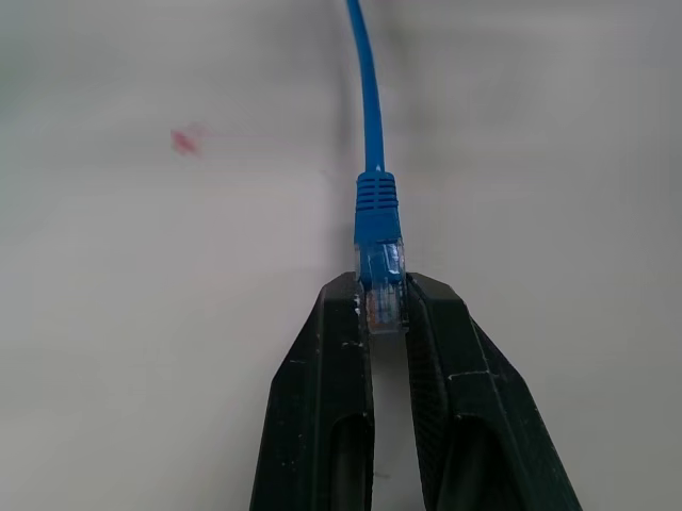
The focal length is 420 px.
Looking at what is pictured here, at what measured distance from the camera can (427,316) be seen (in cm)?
7.5

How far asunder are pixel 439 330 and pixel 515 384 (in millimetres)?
14

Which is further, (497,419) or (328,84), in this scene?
(328,84)

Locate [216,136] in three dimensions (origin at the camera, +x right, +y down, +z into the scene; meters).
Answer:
(-0.038, -0.037, 0.129)

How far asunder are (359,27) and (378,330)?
0.322 ft

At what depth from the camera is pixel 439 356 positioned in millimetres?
68

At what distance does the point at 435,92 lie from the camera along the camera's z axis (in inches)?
5.17

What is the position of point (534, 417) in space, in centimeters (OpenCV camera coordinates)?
(2.8, 2.3, 6.0)

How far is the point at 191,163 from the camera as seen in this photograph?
126 mm

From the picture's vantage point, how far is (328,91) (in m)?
0.132

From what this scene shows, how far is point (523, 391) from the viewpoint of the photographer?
0.208 ft

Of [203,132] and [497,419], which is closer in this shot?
[497,419]

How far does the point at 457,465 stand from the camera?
0.205 feet

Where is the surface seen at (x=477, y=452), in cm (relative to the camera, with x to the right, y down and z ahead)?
(2.0, 2.8, 6.0)

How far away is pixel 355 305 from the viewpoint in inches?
3.03

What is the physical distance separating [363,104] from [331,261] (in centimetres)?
4.6

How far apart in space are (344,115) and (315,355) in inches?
3.32

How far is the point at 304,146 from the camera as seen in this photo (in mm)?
125

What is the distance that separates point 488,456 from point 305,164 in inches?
3.52

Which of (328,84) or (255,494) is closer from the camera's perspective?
(255,494)
